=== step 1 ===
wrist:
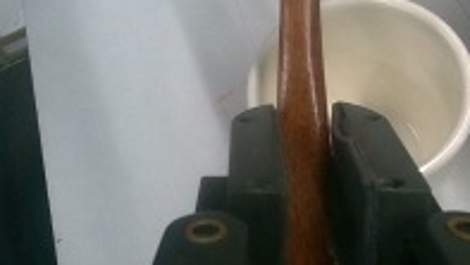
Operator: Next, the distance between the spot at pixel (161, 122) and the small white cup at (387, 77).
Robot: 10.2 centimeters
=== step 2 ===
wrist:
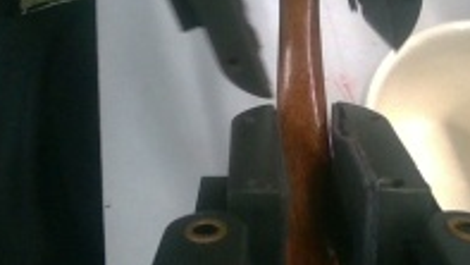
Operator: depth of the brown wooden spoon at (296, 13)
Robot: 10.0 centimeters
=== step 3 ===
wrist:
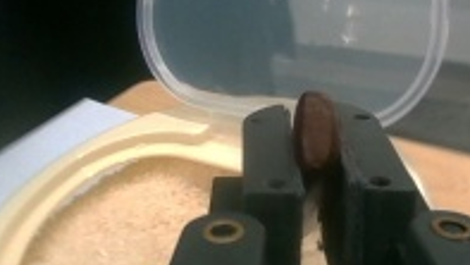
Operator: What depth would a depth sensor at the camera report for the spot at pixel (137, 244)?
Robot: 24.3 centimeters
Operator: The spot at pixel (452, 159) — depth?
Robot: 47.6 centimeters
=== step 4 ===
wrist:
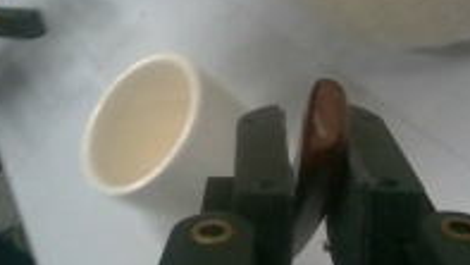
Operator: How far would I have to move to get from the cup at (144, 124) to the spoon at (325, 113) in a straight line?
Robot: 15.9 centimeters
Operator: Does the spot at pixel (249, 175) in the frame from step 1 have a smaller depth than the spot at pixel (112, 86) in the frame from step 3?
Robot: Yes
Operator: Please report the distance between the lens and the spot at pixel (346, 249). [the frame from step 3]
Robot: 8.0 centimeters
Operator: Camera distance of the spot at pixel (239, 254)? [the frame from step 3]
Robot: 6.7 centimeters
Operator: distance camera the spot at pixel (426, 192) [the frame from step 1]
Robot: 7.2 centimeters
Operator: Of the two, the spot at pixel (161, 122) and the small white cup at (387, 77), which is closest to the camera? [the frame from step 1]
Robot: The small white cup at (387, 77)
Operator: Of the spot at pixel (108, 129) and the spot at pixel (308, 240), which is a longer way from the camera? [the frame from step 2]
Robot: The spot at pixel (108, 129)
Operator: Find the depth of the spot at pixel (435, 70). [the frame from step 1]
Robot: 15.4 centimeters
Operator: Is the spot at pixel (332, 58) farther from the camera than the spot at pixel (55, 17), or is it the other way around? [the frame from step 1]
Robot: The spot at pixel (55, 17)
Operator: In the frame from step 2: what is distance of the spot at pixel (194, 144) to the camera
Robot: 21.9 centimeters
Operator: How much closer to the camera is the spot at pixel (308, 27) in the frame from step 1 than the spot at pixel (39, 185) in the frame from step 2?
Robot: 19.9 centimeters
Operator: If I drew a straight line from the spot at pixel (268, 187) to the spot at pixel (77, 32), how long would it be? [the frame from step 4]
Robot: 37.6 centimeters
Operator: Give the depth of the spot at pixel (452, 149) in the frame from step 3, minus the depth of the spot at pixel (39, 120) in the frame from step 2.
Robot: 123.3 centimeters
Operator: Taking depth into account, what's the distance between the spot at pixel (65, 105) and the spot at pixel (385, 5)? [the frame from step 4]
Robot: 27.3 centimeters
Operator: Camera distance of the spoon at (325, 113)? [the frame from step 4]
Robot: 9.5 centimeters
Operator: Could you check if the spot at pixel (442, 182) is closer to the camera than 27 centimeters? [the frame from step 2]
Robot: Yes
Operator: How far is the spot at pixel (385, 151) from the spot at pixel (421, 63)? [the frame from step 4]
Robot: 15.0 centimeters
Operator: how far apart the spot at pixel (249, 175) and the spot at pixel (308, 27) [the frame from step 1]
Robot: 3.8 centimeters
